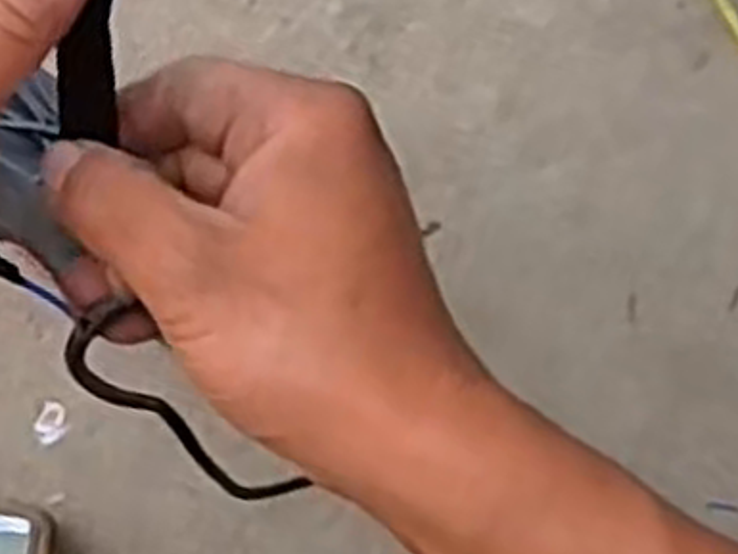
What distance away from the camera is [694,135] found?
0.887 m

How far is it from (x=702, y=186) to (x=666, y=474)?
178mm

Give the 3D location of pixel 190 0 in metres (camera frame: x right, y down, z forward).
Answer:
(-0.113, -0.174, 0.905)

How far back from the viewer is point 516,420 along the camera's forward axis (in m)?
0.337

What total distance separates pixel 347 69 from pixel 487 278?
0.530 ft

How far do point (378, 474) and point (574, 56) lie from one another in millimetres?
613

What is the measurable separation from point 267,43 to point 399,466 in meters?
0.602

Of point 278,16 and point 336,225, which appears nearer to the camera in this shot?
point 336,225

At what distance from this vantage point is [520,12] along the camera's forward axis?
0.918 meters

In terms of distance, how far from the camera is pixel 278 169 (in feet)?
1.124

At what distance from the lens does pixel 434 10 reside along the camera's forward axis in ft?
2.998

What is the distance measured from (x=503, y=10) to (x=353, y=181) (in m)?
0.597

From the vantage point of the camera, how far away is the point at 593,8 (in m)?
0.923

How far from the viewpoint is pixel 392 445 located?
333mm

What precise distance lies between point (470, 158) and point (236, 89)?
52.3cm

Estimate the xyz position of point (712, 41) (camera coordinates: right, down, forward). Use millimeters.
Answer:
(212, -146, 913)

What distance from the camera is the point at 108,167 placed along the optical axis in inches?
14.03

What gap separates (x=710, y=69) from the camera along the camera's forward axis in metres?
0.904

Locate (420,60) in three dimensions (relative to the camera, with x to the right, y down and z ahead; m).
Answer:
(0.031, -0.134, 0.898)
